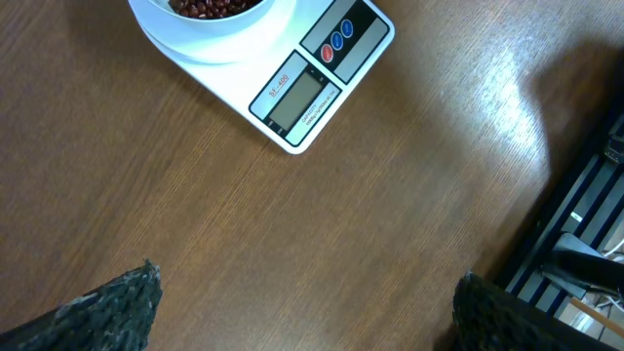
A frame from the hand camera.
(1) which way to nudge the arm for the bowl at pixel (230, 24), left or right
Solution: Left.
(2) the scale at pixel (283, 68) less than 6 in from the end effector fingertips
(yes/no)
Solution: No.
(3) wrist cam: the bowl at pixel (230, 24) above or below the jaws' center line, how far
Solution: 2.8 in up.
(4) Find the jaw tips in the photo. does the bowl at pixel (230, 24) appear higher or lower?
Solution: Higher.
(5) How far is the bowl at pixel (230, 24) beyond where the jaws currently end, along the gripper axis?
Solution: 7.3 in.
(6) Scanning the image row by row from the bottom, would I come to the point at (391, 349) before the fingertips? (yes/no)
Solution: Yes.
